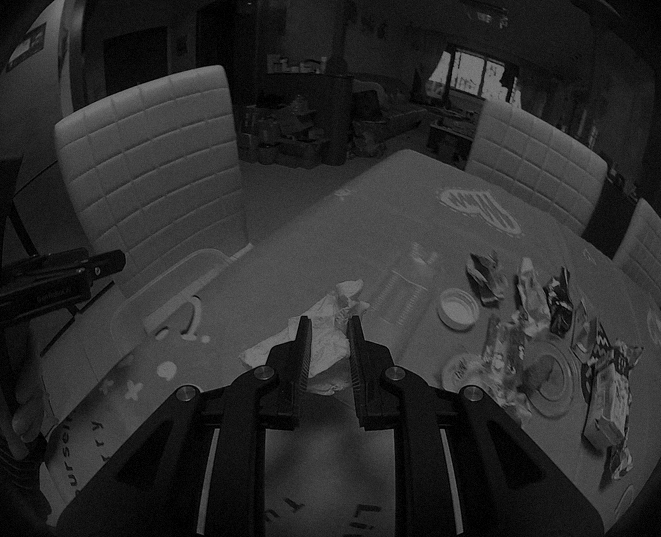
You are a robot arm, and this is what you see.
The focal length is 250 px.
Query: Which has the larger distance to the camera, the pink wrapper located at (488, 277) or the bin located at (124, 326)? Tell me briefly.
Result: The bin is more distant.
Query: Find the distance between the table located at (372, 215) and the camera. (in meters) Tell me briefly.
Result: Roughly 0.312 metres.
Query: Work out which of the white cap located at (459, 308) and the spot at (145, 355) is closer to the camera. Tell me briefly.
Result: The spot at (145, 355) is nearer the lens.
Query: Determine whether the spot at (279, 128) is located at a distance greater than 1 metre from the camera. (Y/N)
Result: Y
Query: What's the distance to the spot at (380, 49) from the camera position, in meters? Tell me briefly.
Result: It's about 3.213 metres away.
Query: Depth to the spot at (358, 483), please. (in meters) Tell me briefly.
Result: Approximately 0.112 metres.
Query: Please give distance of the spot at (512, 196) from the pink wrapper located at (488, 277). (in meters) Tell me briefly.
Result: Approximately 0.342 metres.
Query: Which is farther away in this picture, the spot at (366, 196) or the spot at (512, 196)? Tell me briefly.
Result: The spot at (512, 196) sits farther back.
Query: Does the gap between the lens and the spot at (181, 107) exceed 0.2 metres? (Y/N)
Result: Y
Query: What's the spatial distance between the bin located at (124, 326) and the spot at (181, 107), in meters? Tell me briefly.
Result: approx 0.430 metres
